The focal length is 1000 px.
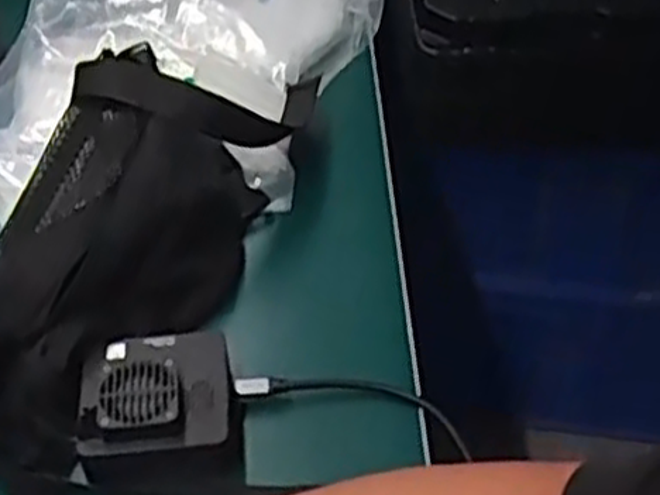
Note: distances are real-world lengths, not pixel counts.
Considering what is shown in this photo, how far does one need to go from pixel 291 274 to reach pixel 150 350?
0.15 meters

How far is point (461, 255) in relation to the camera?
3.682ft

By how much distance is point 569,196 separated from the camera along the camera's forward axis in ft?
3.50

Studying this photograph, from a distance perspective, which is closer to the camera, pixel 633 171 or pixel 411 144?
pixel 411 144

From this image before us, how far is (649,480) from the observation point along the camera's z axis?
14.45 inches

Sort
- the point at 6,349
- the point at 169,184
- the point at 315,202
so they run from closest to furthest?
the point at 6,349
the point at 169,184
the point at 315,202

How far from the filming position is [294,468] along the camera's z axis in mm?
538

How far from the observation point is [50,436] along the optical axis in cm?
49.5

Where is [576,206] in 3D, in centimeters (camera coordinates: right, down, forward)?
(26.2, -4.4, 108.2)

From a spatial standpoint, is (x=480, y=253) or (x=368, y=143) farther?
(x=480, y=253)

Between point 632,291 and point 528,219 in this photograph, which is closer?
point 528,219

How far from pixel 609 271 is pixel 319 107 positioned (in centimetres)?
61.4

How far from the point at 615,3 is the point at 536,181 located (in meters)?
0.25

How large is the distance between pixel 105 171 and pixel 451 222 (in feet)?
1.92

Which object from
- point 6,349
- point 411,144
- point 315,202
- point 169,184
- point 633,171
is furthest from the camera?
point 633,171

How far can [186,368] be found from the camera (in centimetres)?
51.7

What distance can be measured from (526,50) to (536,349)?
1.604 feet

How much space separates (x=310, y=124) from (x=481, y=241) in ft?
1.61

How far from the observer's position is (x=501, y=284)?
117.3 centimetres

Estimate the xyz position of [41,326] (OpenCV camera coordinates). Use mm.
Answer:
(-149, 41, 509)

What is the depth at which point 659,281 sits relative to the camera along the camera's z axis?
1.18 m

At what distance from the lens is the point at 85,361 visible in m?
0.52

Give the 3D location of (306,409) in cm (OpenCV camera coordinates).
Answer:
(-1.3, 8.8, 54.5)
